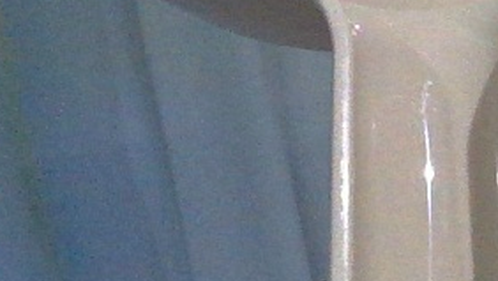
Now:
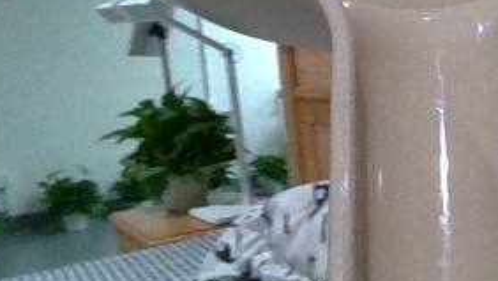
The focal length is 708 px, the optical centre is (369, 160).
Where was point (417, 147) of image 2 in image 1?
moved
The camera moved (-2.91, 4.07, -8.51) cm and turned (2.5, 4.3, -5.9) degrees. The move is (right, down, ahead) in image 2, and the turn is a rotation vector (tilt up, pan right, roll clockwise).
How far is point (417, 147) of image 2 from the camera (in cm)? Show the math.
Same point in image 1: it moved, so can't triangulate
Depth by eye ~ 9.8 cm
